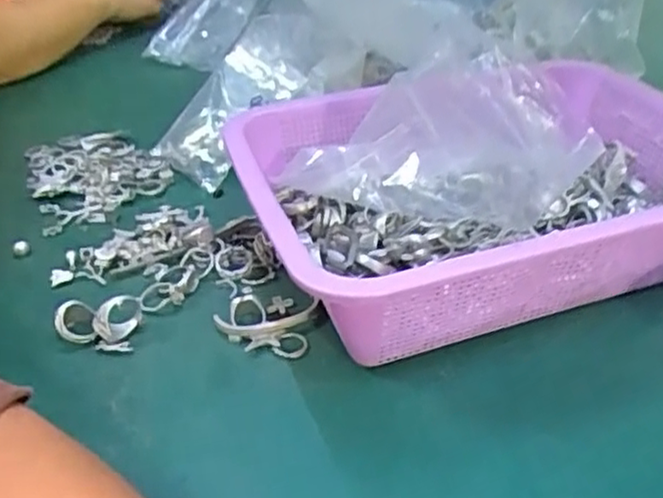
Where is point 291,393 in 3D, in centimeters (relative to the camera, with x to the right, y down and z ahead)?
(-2.1, 7.7, 36.3)

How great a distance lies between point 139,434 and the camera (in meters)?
0.347

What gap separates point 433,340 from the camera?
36.7cm

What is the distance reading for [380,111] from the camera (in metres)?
0.409

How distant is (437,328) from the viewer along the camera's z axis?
1.173 feet

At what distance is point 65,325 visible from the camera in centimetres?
40.1

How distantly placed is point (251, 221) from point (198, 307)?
0.270 ft

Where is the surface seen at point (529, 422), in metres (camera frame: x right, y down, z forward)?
(0.100, 0.088, 0.338)

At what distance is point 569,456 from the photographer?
1.055ft

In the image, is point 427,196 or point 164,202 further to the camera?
point 164,202

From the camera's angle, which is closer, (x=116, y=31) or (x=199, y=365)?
(x=199, y=365)

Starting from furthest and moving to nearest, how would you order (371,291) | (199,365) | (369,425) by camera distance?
1. (199,365)
2. (369,425)
3. (371,291)

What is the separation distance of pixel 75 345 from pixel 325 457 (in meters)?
0.163

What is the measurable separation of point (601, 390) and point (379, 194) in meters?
0.177

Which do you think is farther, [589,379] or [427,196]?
[427,196]

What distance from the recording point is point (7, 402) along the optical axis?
26.3 centimetres

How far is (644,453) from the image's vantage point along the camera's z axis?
32.5 cm

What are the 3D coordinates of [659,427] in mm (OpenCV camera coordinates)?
(168, 92, 338)

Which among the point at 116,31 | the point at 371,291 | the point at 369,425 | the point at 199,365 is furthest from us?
the point at 116,31

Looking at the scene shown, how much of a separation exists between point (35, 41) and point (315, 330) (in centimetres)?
55.9

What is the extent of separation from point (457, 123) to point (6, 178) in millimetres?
366

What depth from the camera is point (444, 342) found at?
1.228 ft

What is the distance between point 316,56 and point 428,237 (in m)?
0.250
